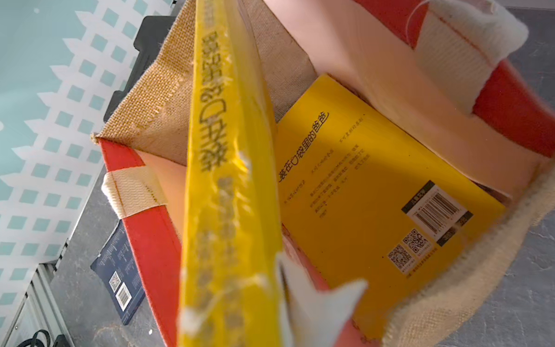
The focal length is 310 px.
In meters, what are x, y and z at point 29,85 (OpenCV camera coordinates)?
(-0.513, -0.170, 0.593)

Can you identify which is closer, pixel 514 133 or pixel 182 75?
pixel 514 133

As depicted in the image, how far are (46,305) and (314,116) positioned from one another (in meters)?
0.734

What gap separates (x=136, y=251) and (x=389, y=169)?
0.216 metres

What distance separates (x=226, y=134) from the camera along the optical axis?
8.1cm

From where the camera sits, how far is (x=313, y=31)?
27.9cm

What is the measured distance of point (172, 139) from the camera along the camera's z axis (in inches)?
11.08

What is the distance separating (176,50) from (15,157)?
620 millimetres

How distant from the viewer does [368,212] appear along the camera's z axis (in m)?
0.287

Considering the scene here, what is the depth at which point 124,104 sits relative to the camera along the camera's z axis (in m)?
0.238

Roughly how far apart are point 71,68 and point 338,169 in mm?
647

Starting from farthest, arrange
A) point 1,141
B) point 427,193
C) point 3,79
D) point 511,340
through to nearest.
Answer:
1. point 1,141
2. point 3,79
3. point 511,340
4. point 427,193

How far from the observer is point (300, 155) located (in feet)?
1.072

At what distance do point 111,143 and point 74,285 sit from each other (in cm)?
54.6

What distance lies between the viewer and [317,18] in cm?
25.0

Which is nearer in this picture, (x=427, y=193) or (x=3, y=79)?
(x=427, y=193)

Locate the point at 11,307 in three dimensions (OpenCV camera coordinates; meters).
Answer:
(-0.643, 0.299, 0.733)

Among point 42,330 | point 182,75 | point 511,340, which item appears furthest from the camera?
point 42,330

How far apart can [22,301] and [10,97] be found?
0.473 m

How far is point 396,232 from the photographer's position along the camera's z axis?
275 mm

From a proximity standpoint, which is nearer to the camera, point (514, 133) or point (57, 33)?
point (514, 133)

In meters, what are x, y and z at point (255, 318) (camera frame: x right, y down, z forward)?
(-0.004, 0.024, 0.058)

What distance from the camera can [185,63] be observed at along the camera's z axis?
24.2 cm
